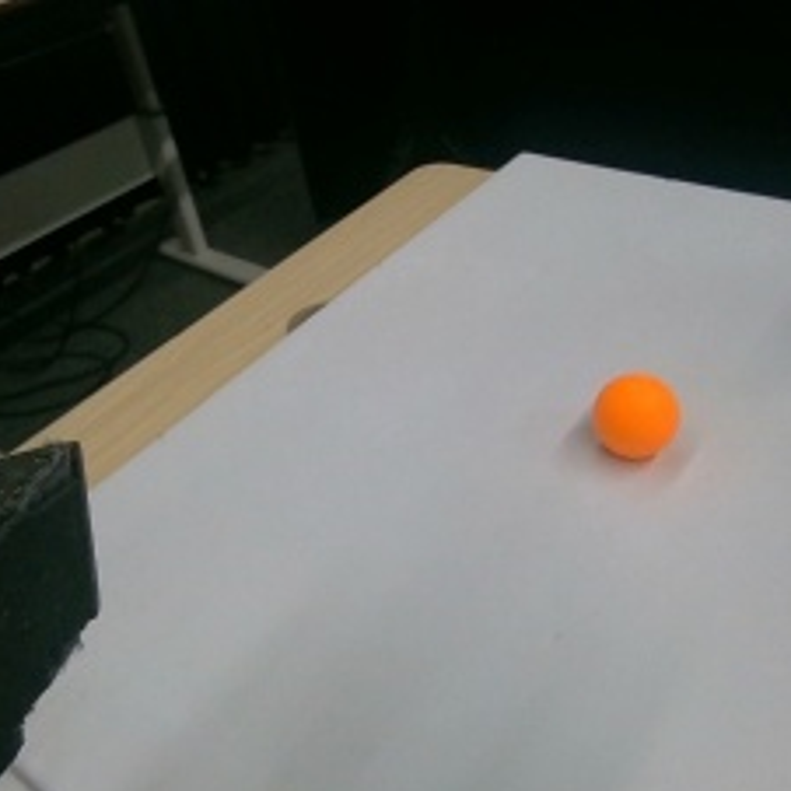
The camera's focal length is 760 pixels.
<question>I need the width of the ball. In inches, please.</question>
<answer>1.6 in.</answer>
